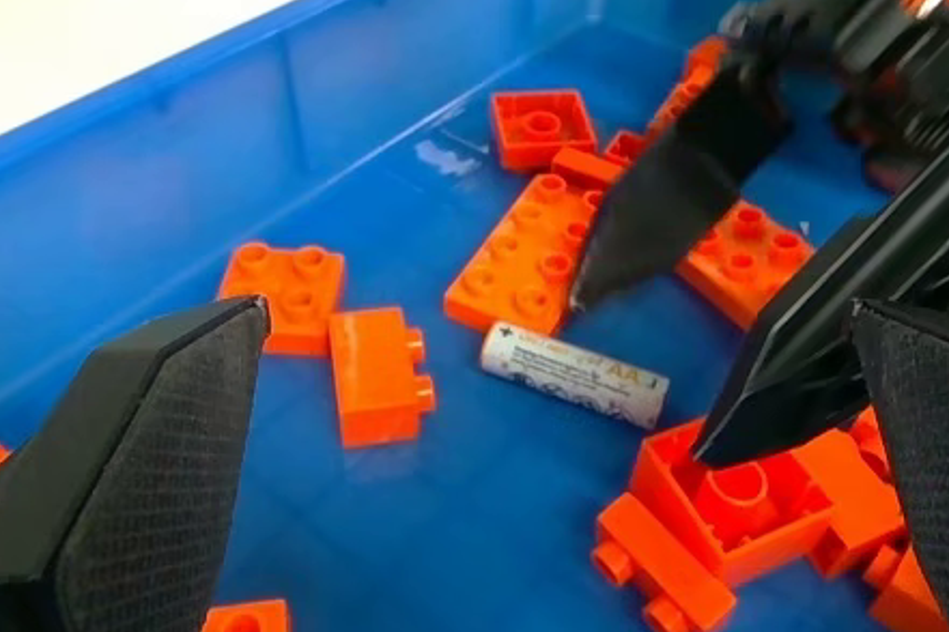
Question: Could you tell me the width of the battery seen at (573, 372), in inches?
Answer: 0.5 inches.

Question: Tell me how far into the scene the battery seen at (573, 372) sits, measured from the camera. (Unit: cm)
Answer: 20.1 centimetres.

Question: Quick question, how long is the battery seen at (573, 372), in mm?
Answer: 45 millimetres.

